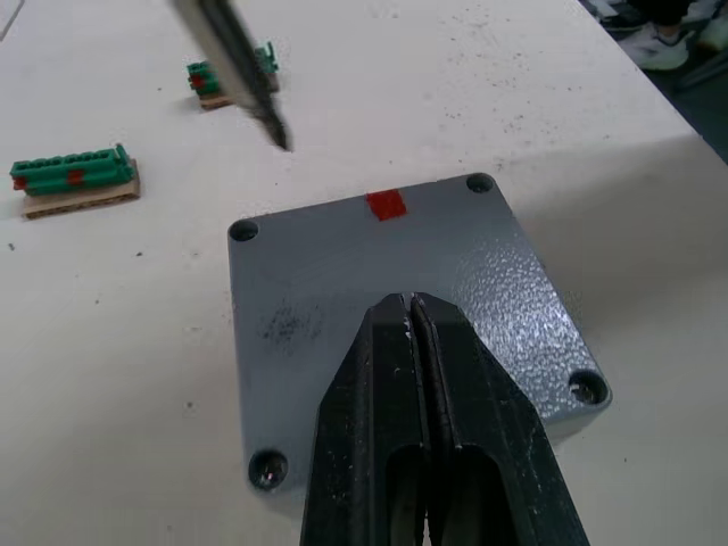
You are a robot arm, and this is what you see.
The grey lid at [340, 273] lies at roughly 11.3 centimetres from the camera.
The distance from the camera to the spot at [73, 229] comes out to 20.1 centimetres.
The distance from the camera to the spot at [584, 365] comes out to 9.7 centimetres.
